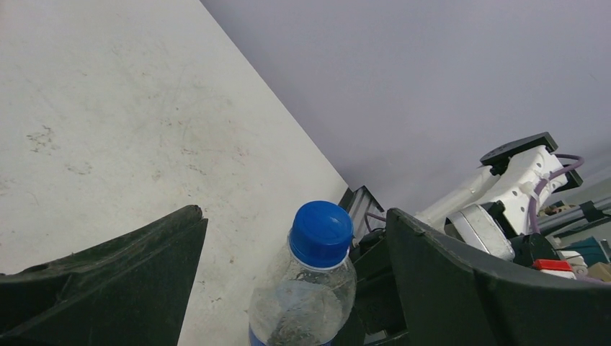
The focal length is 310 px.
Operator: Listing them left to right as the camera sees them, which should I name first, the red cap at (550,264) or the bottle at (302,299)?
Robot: the bottle
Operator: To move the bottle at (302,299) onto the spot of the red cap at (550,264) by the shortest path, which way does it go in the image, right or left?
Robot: right
